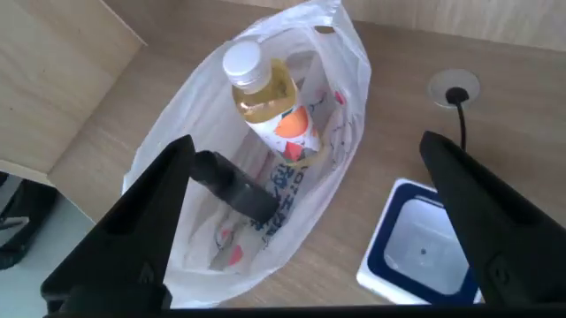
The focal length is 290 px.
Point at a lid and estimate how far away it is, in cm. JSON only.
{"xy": [246, 65], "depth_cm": 24.4}
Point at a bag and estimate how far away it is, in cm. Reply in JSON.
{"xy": [228, 251], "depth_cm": 36.6}
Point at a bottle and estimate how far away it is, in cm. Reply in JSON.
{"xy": [276, 115], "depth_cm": 28.3}
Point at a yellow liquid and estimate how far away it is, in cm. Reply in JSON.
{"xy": [260, 105], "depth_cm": 27.5}
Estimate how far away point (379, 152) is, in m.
0.375
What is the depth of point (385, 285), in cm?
25.7
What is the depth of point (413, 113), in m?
0.383
